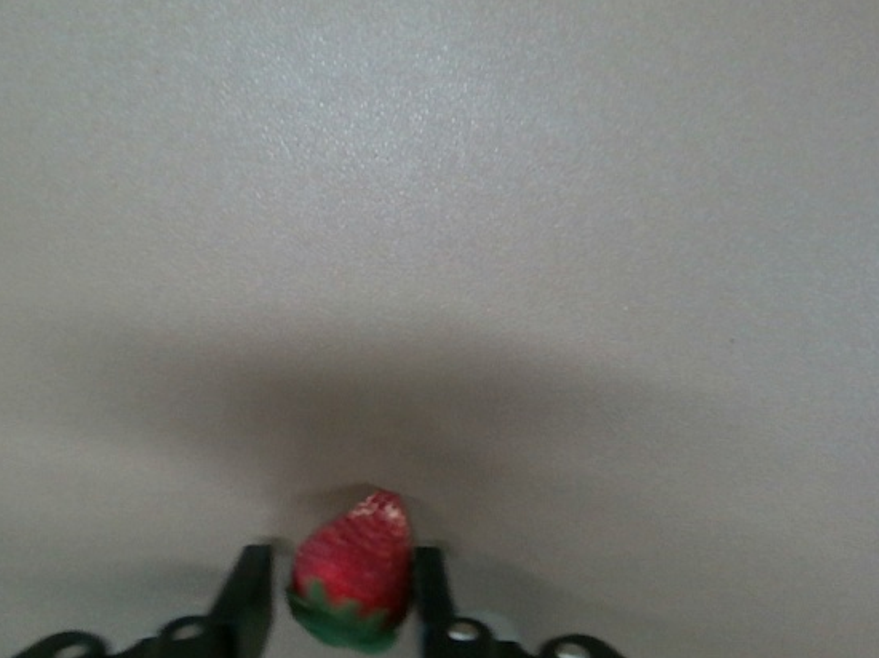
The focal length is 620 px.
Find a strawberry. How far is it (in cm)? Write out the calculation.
Pixel: (350, 569)
Opposite edges: (338, 646), (369, 496)
Apparent size = √((369 - 338)² + (646 - 496)²) = 153 px
Actual size ≈ 3.4 cm
Depth = focal length × actual size / apparent size = 620 × 3.4 / 153 = 13.8 cm
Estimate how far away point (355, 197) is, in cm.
14.7
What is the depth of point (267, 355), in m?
0.153
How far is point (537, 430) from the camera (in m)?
0.155
